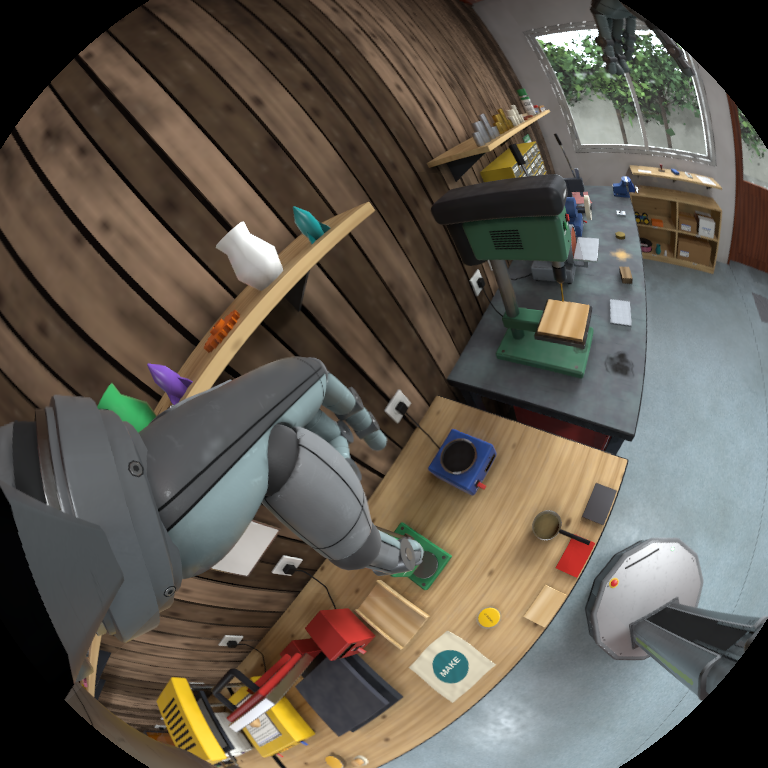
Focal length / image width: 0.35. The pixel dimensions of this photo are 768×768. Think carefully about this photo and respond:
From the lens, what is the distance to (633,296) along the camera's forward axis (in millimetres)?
732

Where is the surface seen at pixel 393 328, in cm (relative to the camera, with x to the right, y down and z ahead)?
(2.8, -16.6, 79.9)

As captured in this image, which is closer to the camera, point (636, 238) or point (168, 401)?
point (168, 401)

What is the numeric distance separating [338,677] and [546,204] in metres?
1.314

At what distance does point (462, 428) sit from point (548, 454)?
304 millimetres

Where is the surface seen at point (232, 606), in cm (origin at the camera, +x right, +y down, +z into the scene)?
(-51.3, 75.4, 59.5)

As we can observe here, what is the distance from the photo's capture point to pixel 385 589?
2.153ft

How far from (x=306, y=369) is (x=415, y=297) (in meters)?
0.767

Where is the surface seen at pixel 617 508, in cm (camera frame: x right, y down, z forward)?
(123.5, 65.9, 94.7)

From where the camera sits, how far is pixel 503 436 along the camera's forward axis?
0.781m

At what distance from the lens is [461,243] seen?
0.678m

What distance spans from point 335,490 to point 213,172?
634 millimetres

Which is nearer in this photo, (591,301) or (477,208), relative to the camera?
(477,208)

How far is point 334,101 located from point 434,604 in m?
1.437

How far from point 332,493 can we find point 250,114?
0.754 metres

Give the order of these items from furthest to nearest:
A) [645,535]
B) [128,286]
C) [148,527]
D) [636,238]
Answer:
[636,238], [645,535], [128,286], [148,527]

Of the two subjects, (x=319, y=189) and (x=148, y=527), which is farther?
(x=319, y=189)

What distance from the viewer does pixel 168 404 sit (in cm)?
32.3

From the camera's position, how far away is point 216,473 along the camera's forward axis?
56mm

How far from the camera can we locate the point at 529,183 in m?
0.428

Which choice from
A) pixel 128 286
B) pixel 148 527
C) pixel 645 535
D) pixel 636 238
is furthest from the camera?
pixel 636 238

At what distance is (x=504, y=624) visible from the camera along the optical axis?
17.66 inches

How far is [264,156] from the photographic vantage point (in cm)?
41.1
